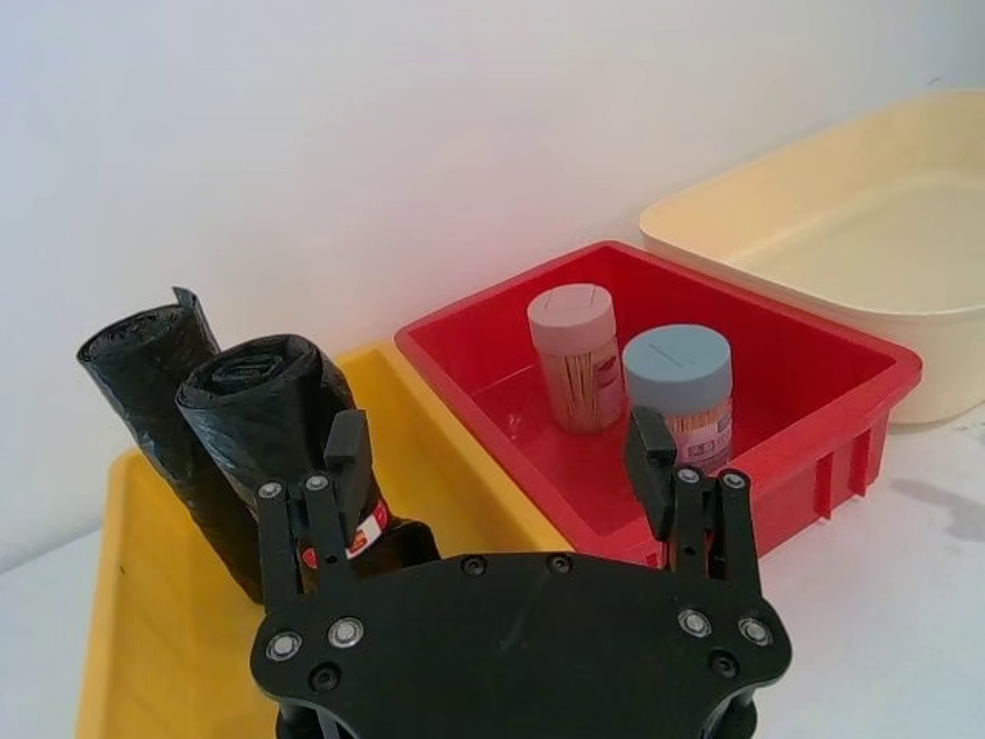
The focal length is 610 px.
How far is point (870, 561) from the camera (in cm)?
28.5
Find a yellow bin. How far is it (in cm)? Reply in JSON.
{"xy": [176, 624], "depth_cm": 34.6}
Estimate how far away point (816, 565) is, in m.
0.289
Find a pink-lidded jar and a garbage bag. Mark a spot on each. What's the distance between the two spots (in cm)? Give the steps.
Pink-lidded jar: at (573, 316), depth ≈ 36.6 cm
Garbage bag: at (139, 361), depth ≈ 25.2 cm
Difference in the image plane ≈ 19.9 cm
Depth difference = 36.6 − 25.2 = 11.4 cm
Total distance = √(difference in the image plane² + depth difference²) = √(19.9² + 11.4²) = 22.9 cm
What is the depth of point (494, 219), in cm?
49.4
